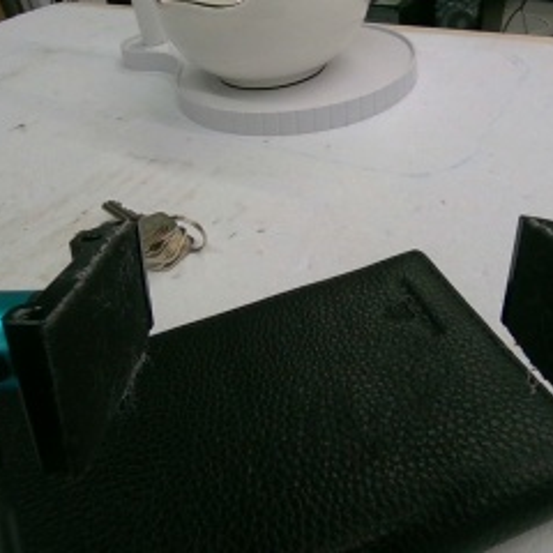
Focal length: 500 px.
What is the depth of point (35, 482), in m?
0.118
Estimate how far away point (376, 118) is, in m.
0.298
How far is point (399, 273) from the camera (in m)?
0.173
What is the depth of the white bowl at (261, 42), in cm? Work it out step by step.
Real span ≈ 10.7 cm
Edges: (173, 43), (349, 43)
Apparent span = 349 - 173 = 176 px
Distance from the camera = focal length · real span / apparent span = 500 · 10.7 / 176 = 30.4 cm
